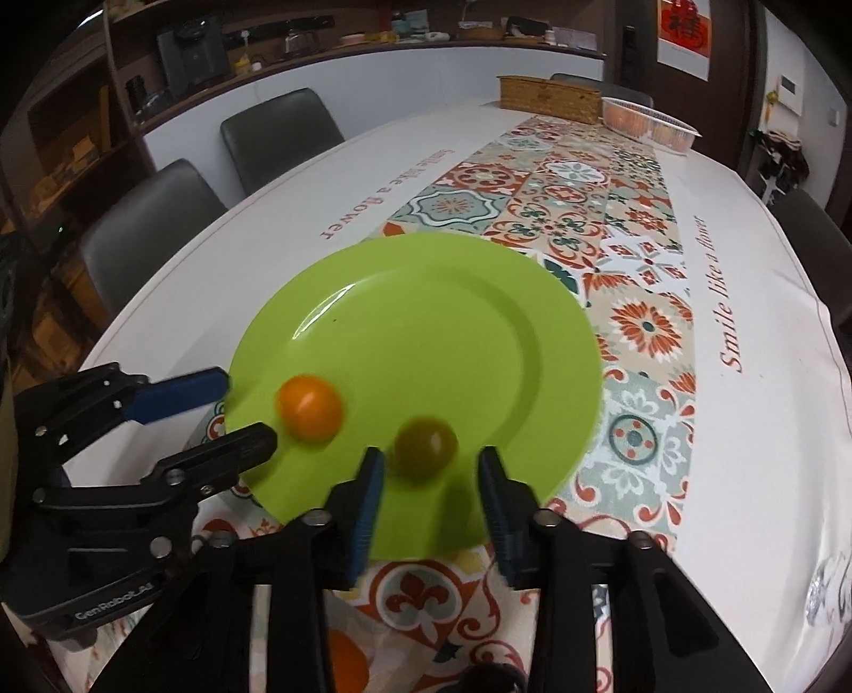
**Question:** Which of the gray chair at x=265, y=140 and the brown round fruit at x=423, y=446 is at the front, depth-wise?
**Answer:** Looks like the brown round fruit.

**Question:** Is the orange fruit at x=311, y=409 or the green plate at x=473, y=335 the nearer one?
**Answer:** The orange fruit is nearer the lens.

